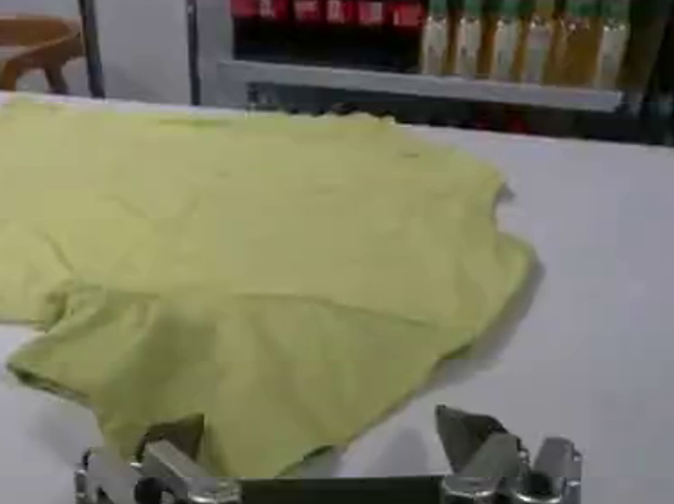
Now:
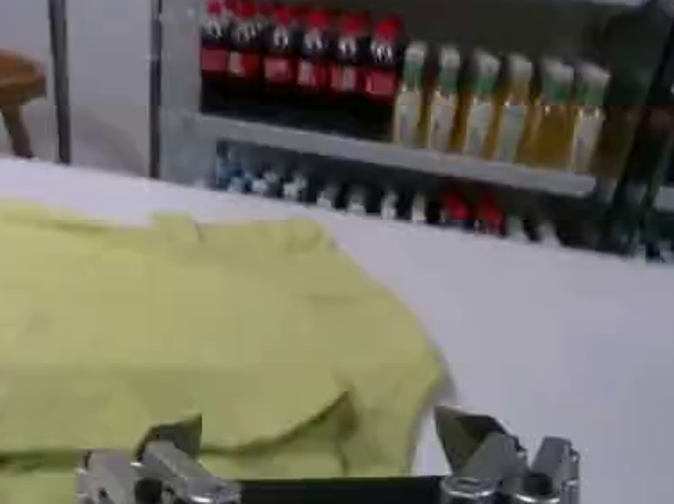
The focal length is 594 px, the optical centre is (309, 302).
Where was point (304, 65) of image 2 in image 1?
[333, 2]
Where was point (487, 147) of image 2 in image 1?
[514, 69]
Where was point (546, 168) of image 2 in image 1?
[572, 86]
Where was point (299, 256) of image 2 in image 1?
[362, 158]
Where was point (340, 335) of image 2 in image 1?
[409, 208]
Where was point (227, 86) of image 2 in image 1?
[259, 30]
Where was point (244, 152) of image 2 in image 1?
[275, 95]
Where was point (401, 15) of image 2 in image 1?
out of view
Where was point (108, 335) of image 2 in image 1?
[226, 215]
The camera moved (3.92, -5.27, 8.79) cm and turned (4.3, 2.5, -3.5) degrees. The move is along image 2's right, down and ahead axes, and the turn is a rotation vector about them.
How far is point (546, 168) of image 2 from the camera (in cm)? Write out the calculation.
In image 1: (572, 86)
Lens distortion: small
Without the rotation = (572, 86) rotated by (-4.3, -2.5, 3.5) degrees = (547, 153)
Shift in y = 153 - 168 = -15 px
Pixels from centre = 153 - 302 = -149 px
Depth = (focal length * move down - pixels from centre * move ahead) / shift = (594 * (-5.27) - (-149) * 8.79) / (-15) = (-3130.38 - (-1309.71)) / (-15) = -1820.67 / (-15) = 121.4 cm
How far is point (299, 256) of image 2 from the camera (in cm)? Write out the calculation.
In image 1: (362, 158)
Lens distortion: small
Without the rotation = (362, 158) rotated by (-4.3, -2.5, 3.5) degrees = (343, 207)
Shift in y = 207 - 256 = -49 px
Pixels from centre = 207 - 302 = -95 px
Depth = (focal length * move down - pixels from centre * move ahead) / shift = (594 * (-5.27) - (-95) * 8.79) / (-49) = (-3130.38 - (-835.05)) / (-49) = -2295.33 / (-49) = 46.8 cm
